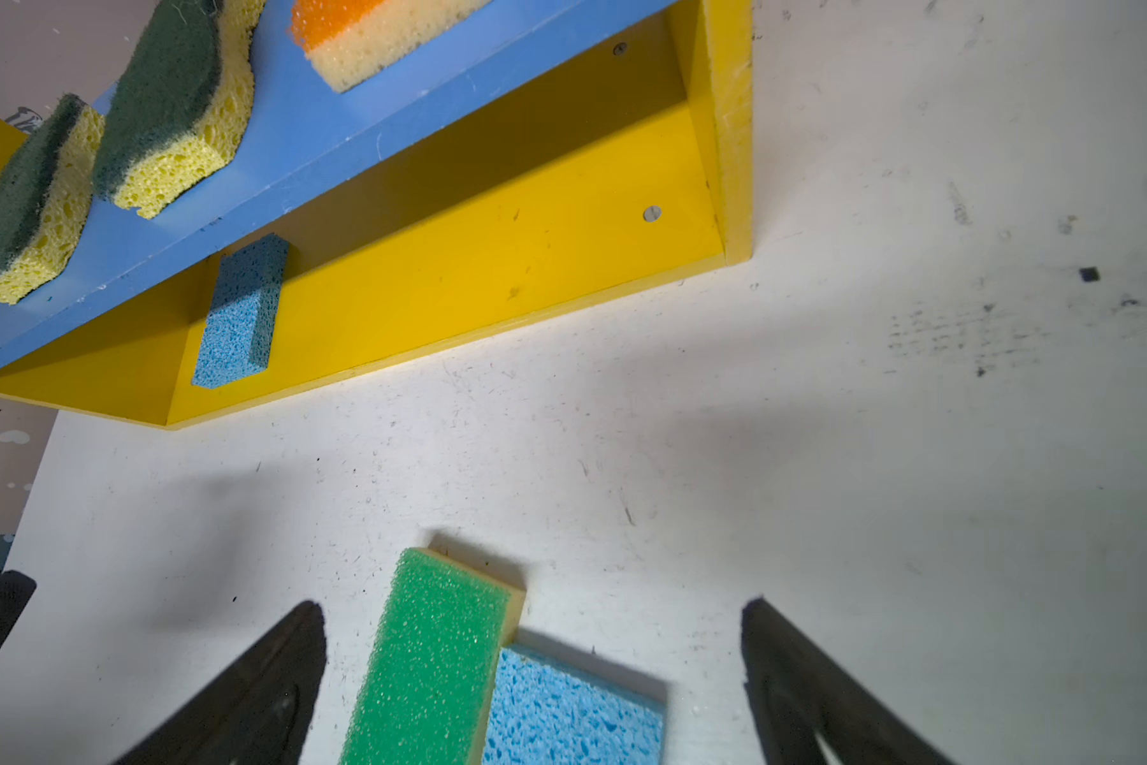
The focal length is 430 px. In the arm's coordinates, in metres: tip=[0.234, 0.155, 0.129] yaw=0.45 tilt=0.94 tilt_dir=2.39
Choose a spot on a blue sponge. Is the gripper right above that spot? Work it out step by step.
Blue sponge: at (562, 715)
Going straight down, the gripper lands at: (648, 587)
Error right in the picture ≈ -0.039 m
Error up in the picture ≈ -0.046 m
Picture right, in the arm's axes = (cos(yaw), sin(yaw)) = (cos(0.45), sin(0.45)) = (0.900, 0.435)
Picture up, in the arm's axes = (-sin(yaw), cos(yaw)) = (-0.435, 0.900)
Move = error right × picture right + error up × picture up = -0.039 × (0.900, 0.435) + (-0.046) × (-0.435, 0.900) = (-0.015, -0.058) m
New position = tip + move = (0.234, 0.155) + (-0.015, -0.058) = (0.219, 0.097) m
Length of the move = √((-0.015)² + (-0.058)²) = 0.060 m
Lined up (within 0.02 m)? 0.060 ≥ 0.02, so no
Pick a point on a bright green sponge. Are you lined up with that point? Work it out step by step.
Bright green sponge: at (448, 623)
Going straight down, the gripper lands at: (648, 587)
Error right in the picture ≈ -0.096 m
Error up in the picture ≈ -0.015 m
Picture right, in the arm's axes = (cos(yaw), sin(yaw)) = (cos(0.45), sin(0.45)) = (0.900, 0.435)
Picture up, in the arm's axes = (-sin(yaw), cos(yaw)) = (-0.435, 0.900)
Move = error right × picture right + error up × picture up = -0.096 × (0.900, 0.435) + (-0.015) × (-0.435, 0.900) = (-0.080, -0.055) m
New position = tip + move = (0.234, 0.155) + (-0.080, -0.055) = (0.154, 0.100) m
Length of the move = √((-0.080)² + (-0.055)²) = 0.097 m
Lined up (within 0.02 m)? 0.097 ≥ 0.02, so no
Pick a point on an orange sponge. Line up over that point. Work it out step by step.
Orange sponge: at (354, 36)
Going straight down, the gripper lands at: (648, 587)
Error right in the picture ≈ -0.041 m
Error up in the picture ≈ 0.156 m
Picture right, in the arm's axes = (cos(yaw), sin(yaw)) = (cos(0.45), sin(0.45)) = (0.900, 0.435)
Picture up, in the arm's axes = (-sin(yaw), cos(yaw)) = (-0.435, 0.900)
Move = error right × picture right + error up × picture up = -0.041 × (0.900, 0.435) + 0.156 × (-0.435, 0.900) = (-0.105, 0.123) m
New position = tip + move = (0.234, 0.155) + (-0.105, 0.123) = (0.129, 0.278) m
Length of the move = √((-0.105)² + 0.123²) = 0.162 m
Lined up before the move (within 0.02 m)? 0.162 ≥ 0.02, so no
